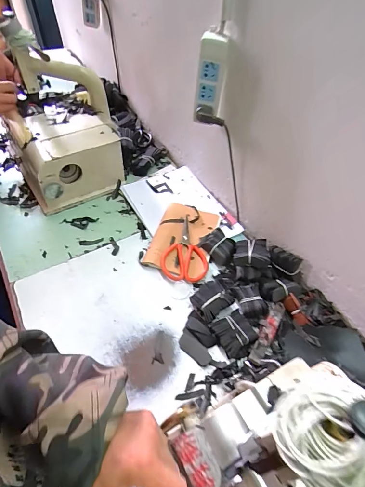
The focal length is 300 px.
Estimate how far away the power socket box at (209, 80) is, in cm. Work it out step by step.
Edge pixels: (216, 30), (208, 113)
Real size across the view ~ 16.9 cm
Size in the image = sqrt((216 - 208)**2 + (113 - 30)**2) = 83 px
Depth = focal length * real size / size in the image = 300 * 16.9 / 83 = 61.1 cm
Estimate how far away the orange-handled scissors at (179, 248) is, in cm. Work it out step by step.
Edge pixels: (187, 215), (187, 282)
Real size across the view ~ 15.8 cm
Size in the image = 282 - 215 = 67 px
Depth = focal length * real size / size in the image = 300 * 15.8 / 67 = 70.7 cm
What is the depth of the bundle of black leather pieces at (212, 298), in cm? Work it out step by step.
Edge pixels: (197, 311), (231, 281)
Real size across the view ~ 9.5 cm
Size in the image = sqrt((231 - 197)**2 + (311 - 281)**2) = 45 px
Depth = focal length * real size / size in the image = 300 * 9.5 / 45 = 63.3 cm
